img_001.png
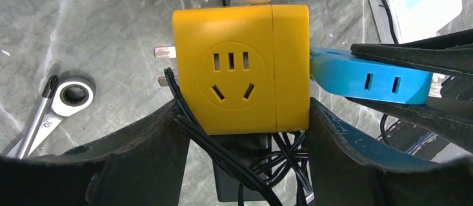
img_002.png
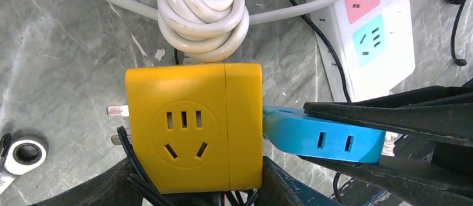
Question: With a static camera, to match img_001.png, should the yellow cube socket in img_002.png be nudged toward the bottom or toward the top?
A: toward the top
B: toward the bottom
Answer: A

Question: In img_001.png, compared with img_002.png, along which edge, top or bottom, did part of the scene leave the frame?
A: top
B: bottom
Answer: A

